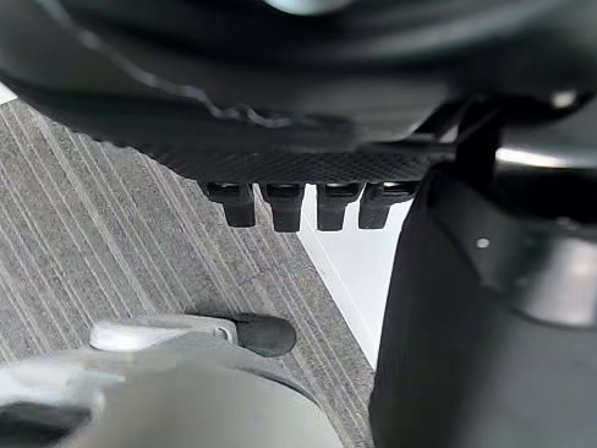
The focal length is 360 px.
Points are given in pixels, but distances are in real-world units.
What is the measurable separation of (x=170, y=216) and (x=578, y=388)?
630mm

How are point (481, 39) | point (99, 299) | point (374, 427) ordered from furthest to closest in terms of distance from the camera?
point (99, 299) > point (374, 427) > point (481, 39)

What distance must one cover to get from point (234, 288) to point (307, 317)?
139mm

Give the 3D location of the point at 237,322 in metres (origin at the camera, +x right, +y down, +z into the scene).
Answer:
(-0.102, 0.167, 0.604)

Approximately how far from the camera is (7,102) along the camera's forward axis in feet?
2.06

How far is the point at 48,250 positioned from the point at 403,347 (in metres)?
0.65

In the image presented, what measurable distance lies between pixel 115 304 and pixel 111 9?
1.995ft

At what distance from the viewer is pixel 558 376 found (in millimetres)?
44

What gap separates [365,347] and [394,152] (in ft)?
1.96

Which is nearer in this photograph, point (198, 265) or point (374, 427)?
point (374, 427)

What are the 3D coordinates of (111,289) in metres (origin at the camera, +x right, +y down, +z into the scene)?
(-0.293, 0.104, 0.576)

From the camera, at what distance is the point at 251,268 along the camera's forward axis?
629 mm

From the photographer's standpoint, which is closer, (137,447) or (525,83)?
(525,83)

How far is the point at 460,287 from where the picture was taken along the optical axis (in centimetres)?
4.8

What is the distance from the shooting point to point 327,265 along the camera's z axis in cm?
60.0

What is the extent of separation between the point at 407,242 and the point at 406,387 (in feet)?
0.08

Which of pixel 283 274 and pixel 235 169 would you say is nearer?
pixel 235 169

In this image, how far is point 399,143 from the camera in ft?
0.21

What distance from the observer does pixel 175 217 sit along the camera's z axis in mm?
623

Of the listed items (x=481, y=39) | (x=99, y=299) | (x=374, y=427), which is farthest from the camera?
(x=99, y=299)

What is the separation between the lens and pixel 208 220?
63.2cm

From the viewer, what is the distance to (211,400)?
0.09 m

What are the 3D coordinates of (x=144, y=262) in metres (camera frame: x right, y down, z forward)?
(-0.248, 0.063, 0.596)
